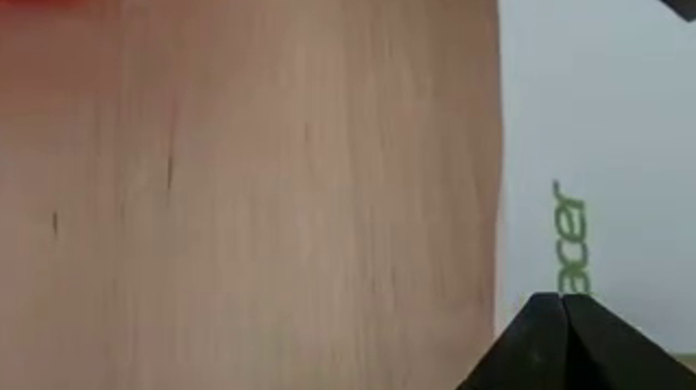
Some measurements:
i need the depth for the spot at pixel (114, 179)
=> Close to 0.146 meters.
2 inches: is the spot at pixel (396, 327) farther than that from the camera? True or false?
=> true
